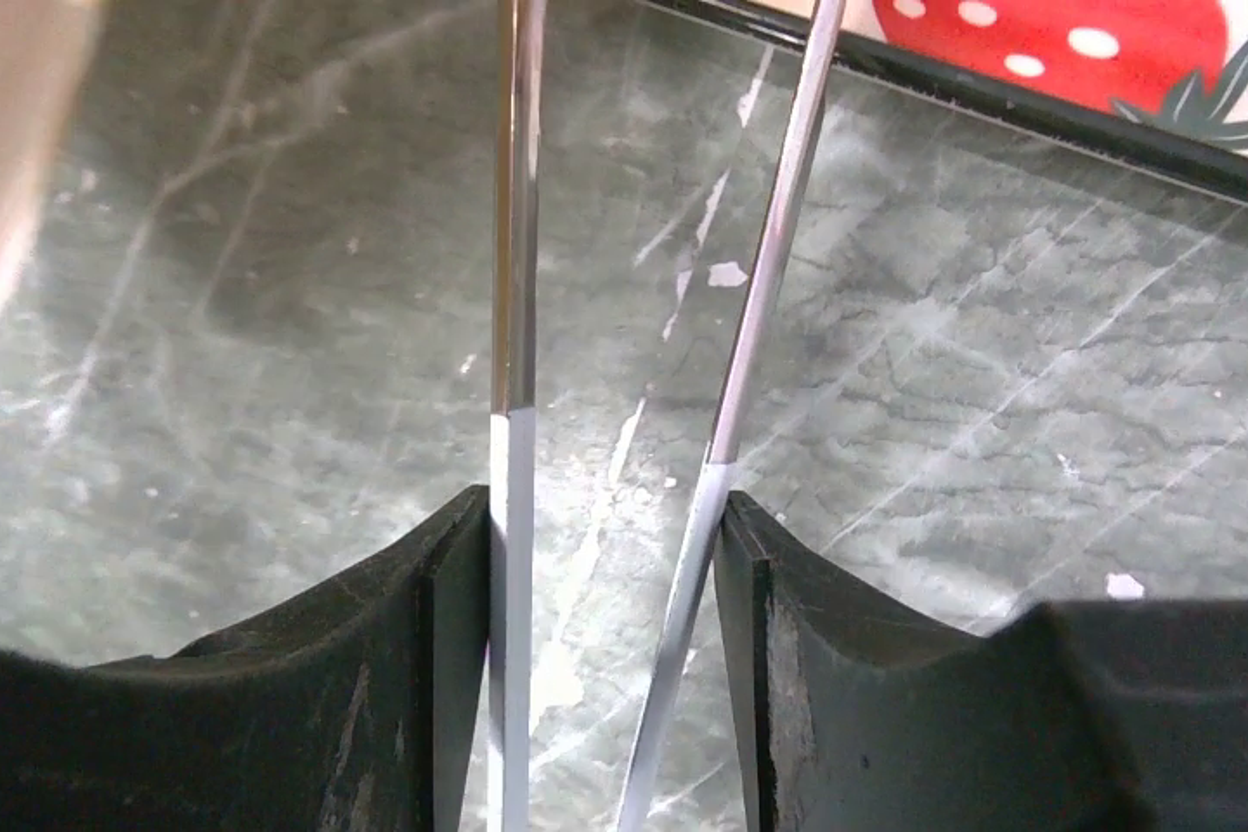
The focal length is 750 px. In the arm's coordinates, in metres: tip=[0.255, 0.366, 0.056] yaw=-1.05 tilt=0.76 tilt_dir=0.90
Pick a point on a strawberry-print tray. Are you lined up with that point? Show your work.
Strawberry-print tray: pixel (1196, 87)
Spot straight below the gripper: (673, 457)
Offset right in the picture ≈ 0.103 m
Offset up in the picture ≈ 0.081 m
Picture right, in the arm's axes = (cos(yaw), sin(yaw)) = (cos(-1.05), sin(-1.05)) = (0.498, -0.867)
Picture up, in the arm's axes = (-sin(yaw), cos(yaw)) = (0.867, 0.498)
Move = offset right * picture right + offset up * picture up = 0.103 * (0.498, -0.867) + 0.081 * (0.867, 0.498) = (0.122, -0.049) m
Target = tip + move = (0.255, 0.366) + (0.122, -0.049) = (0.377, 0.317) m
Length of the move = sqrt(0.122^2 + (-0.049)^2) = 0.131 m
Lined up (within 0.02 m)? 0.131 >= 0.02, so no
